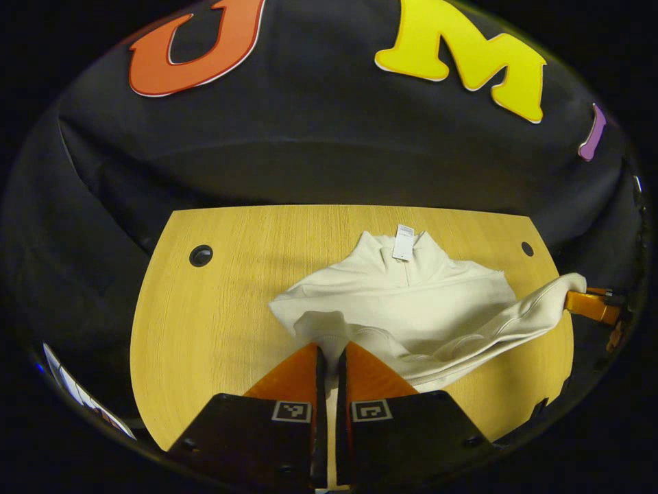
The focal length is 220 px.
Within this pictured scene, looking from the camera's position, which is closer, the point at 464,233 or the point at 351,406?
the point at 351,406

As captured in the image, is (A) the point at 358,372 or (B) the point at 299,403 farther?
(A) the point at 358,372

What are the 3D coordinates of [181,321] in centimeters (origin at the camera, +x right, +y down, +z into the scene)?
(-24.2, 13.6, 27.9)

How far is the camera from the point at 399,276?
0.326m

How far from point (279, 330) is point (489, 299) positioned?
1.099 feet

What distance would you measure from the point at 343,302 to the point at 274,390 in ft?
0.728

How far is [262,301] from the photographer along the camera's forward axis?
1.034ft

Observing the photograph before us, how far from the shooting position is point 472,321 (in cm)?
26.6

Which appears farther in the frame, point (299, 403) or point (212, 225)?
point (212, 225)

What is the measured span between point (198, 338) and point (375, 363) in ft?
0.972

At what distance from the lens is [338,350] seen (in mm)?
119

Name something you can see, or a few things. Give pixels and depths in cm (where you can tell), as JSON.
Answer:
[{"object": "cream sweatshirt", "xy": [417, 302], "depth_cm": 30.3}, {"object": "black booth wall", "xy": [321, 158]}, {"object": "wooden table", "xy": [211, 315], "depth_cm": 29.5}]

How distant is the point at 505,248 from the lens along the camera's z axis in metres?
0.401

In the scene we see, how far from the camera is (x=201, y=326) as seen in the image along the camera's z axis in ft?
0.925

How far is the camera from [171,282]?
1.049 ft

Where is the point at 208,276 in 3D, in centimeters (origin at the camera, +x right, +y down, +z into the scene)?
(-20.9, 5.7, 33.4)

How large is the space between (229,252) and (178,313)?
157mm

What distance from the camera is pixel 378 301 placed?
0.989ft
